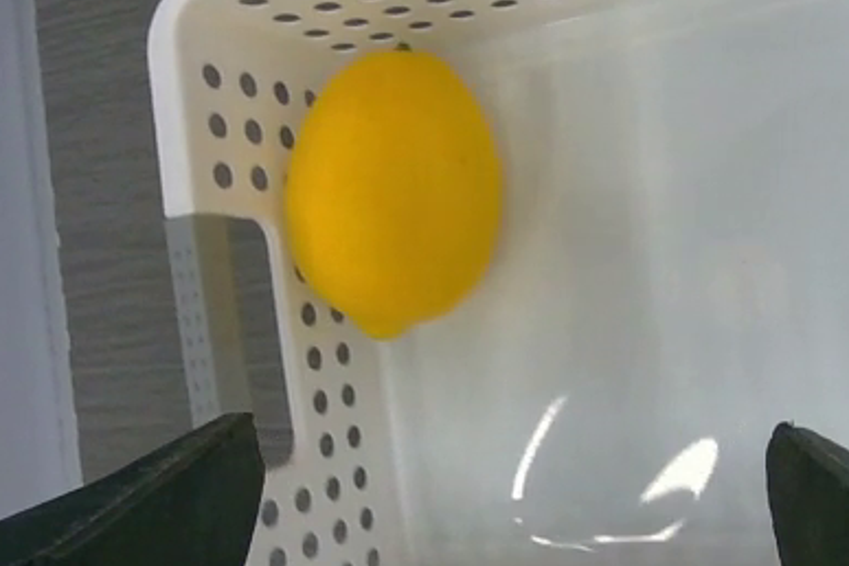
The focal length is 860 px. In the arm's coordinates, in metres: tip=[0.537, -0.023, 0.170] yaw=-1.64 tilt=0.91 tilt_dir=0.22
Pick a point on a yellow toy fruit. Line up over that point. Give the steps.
Yellow toy fruit: pixel (395, 185)
Spot straight below the gripper: (666, 380)
Error right in the image ≈ -0.066 m
Error up in the image ≈ 0.058 m
Image right, in the arm's axes = (cos(yaw), sin(yaw)) = (cos(-1.64), sin(-1.64)) = (-0.069, -0.998)
Image up, in the arm's axes = (-sin(yaw), cos(yaw)) = (0.998, -0.069)
Move = error right * image right + error up * image up = -0.066 * (-0.069, -0.998) + 0.058 * (0.998, -0.069) = (0.062, 0.062) m
New position = tip + move = (0.537, -0.023) + (0.062, 0.062) = (0.599, 0.039) m
Length of the move = sqrt(0.062^2 + 0.062^2) = 0.088 m
Lined up already (within 0.02 m)? 0.088 >= 0.02, so no
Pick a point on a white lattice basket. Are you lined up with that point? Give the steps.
White lattice basket: pixel (847, 91)
Spot straight below the gripper: (666, 380)
Error right in the image ≈ 0.054 m
Error up in the image ≈ 0.089 m
Image right, in the arm's axes = (cos(yaw), sin(yaw)) = (cos(-1.64), sin(-1.64)) = (-0.069, -0.998)
Image up, in the arm's axes = (-sin(yaw), cos(yaw)) = (0.998, -0.069)
Move = error right * image right + error up * image up = 0.054 * (-0.069, -0.998) + 0.089 * (0.998, -0.069) = (0.085, -0.060) m
New position = tip + move = (0.537, -0.023) + (0.085, -0.060) = (0.622, -0.083) m
Length of the move = sqrt(0.085^2 + (-0.060)^2) = 0.104 m
Lined up (within 0.02 m)? 0.104 >= 0.02, so no
